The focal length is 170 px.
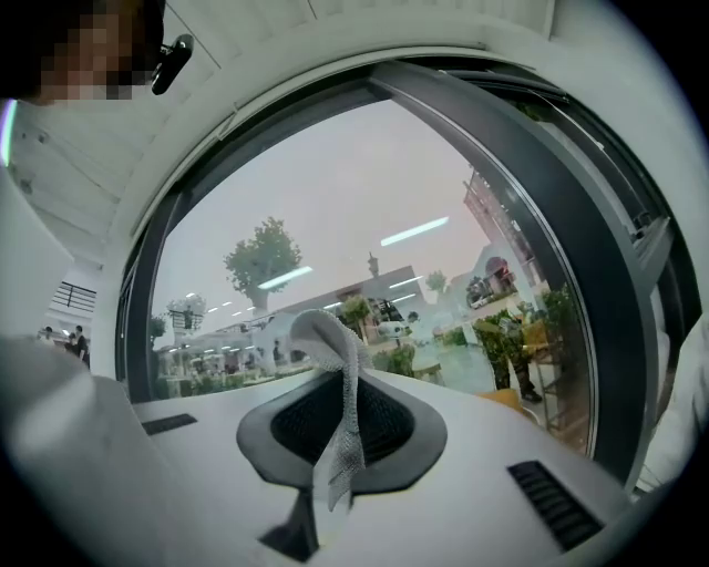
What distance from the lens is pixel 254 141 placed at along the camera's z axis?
833 mm

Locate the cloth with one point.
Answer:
(348, 452)
